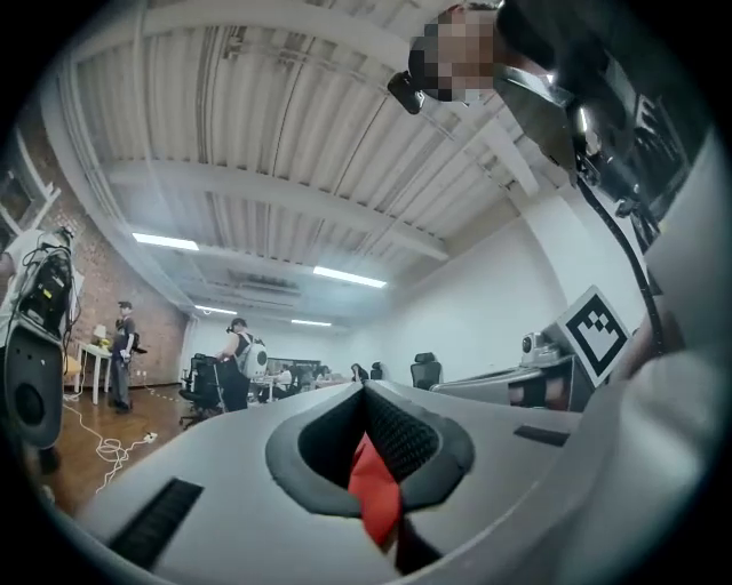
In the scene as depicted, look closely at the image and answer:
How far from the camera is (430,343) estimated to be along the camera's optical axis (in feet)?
9.219

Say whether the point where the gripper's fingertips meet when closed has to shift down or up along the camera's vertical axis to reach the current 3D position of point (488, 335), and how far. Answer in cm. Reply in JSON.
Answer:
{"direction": "down", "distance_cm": 52.1}

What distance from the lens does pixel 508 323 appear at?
1.757 metres

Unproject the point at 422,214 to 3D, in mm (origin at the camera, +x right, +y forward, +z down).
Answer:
(804, 2266, -1103)

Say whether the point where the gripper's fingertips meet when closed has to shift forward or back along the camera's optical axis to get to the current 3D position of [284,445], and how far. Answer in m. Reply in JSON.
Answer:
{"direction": "back", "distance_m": 0.060}

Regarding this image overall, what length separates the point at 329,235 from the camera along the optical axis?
2.618 m

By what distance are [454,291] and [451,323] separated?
509 mm

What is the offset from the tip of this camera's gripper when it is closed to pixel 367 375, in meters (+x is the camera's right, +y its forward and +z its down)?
(0.035, 3.651, 1.880)

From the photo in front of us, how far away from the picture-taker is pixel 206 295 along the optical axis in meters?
3.698

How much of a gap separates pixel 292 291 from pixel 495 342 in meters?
3.894

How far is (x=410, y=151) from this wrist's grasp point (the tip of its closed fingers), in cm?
210.1

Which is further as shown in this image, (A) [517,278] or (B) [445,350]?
(B) [445,350]

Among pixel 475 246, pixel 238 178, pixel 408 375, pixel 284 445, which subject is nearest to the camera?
pixel 284 445

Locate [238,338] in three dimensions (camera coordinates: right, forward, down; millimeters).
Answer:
(-1553, 1795, 575)

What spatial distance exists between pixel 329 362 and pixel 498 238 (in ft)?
16.406

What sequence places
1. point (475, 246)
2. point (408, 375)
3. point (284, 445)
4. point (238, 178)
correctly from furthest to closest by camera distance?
point (408, 375) > point (475, 246) > point (238, 178) > point (284, 445)

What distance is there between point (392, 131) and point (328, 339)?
504.6 centimetres

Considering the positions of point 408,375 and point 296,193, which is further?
point 408,375

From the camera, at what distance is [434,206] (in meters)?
2.132

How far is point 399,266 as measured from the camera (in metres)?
3.434

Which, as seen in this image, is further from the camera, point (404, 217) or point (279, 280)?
point (279, 280)

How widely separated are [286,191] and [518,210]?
9.172ft

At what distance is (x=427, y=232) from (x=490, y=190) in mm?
1104

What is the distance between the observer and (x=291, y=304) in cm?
420.2

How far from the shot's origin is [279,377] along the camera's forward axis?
146.60 inches

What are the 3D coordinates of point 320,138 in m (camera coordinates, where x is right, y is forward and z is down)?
(-0.441, 1.338, -1.506)

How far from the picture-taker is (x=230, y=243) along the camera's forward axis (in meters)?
2.559
